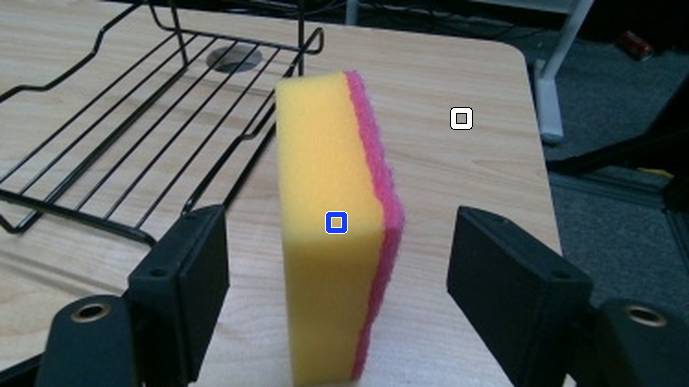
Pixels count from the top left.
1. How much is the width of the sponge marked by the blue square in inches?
about 1.1 in
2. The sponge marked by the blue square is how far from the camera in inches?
about 3.7 in
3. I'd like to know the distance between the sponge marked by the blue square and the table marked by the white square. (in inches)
about 9.5 in
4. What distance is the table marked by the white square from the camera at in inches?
about 11.7 in
